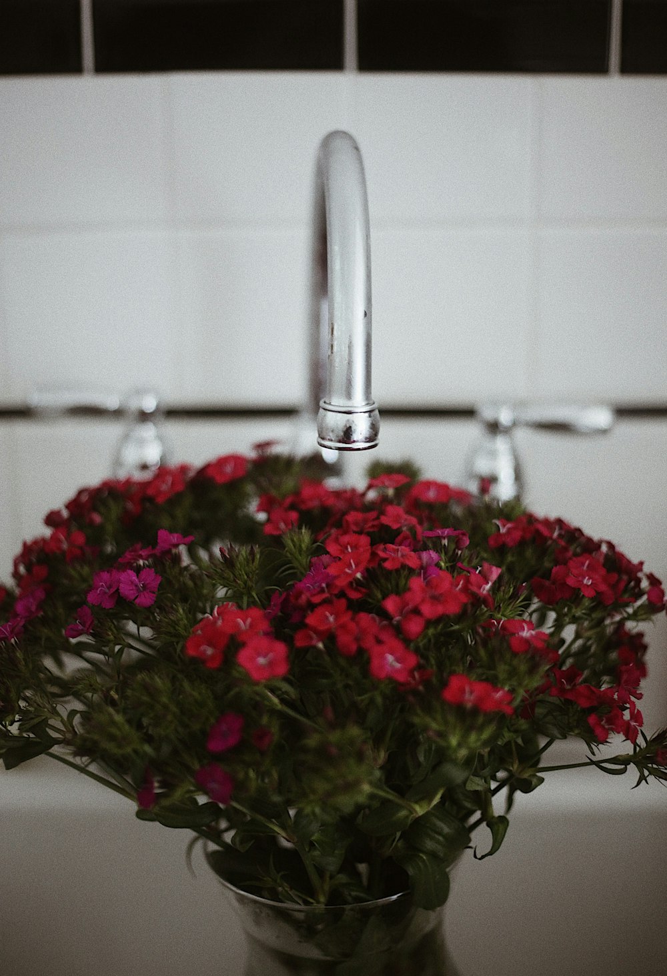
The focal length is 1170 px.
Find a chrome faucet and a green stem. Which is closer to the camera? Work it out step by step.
Chrome faucet: at (341, 307), depth ≈ 58.6 cm
Green stem: at (91, 775), depth ≈ 51.8 cm
Comparison: 51.8 < 58.6
Closer: green stem
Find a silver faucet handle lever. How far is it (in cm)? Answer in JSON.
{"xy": [565, 418], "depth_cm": 79.1}
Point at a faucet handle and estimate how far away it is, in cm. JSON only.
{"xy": [502, 446], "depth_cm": 81.6}
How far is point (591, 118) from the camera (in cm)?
84.1
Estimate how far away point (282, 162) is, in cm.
85.0
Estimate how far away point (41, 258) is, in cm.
86.9
